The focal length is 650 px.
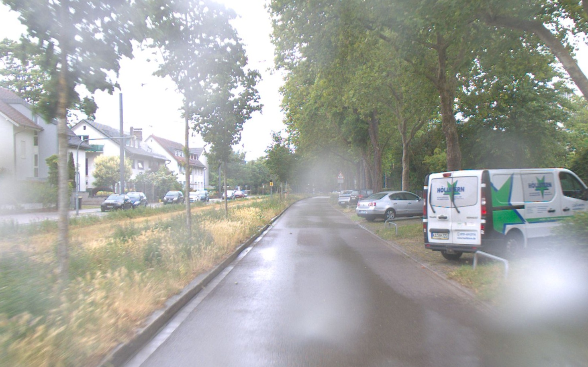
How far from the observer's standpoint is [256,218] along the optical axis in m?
24.3

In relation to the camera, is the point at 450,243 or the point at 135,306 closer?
the point at 135,306

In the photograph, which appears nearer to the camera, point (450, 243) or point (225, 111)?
point (450, 243)

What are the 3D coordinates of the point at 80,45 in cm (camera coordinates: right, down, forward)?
(-238, -147, 732)

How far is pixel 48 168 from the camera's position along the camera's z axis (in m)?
59.9

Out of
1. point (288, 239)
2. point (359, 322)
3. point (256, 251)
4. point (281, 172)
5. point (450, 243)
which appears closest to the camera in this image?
point (359, 322)

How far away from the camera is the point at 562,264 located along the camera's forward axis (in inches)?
452

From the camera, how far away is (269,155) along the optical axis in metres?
65.4

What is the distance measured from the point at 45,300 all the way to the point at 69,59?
3.21 meters

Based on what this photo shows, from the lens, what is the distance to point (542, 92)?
34.0 metres

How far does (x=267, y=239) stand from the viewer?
20.0 meters

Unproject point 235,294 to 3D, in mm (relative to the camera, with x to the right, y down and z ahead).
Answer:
(-865, 1583, 9709)

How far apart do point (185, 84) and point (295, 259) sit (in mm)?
4496

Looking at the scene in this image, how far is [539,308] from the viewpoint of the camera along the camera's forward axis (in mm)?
7820

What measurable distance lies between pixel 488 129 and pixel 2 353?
102ft

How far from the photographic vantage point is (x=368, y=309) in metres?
8.63

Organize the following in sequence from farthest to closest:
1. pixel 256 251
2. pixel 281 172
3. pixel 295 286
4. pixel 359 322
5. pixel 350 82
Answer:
pixel 281 172 > pixel 350 82 > pixel 256 251 > pixel 295 286 > pixel 359 322

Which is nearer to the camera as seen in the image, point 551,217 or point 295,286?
point 295,286

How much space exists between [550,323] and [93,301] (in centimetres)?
493

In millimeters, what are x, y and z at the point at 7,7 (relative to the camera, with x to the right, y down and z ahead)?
(-3518, -2069, 8122)

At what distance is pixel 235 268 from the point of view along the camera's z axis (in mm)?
12727

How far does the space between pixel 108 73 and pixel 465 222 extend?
8618 mm

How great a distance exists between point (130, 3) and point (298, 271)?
696 cm
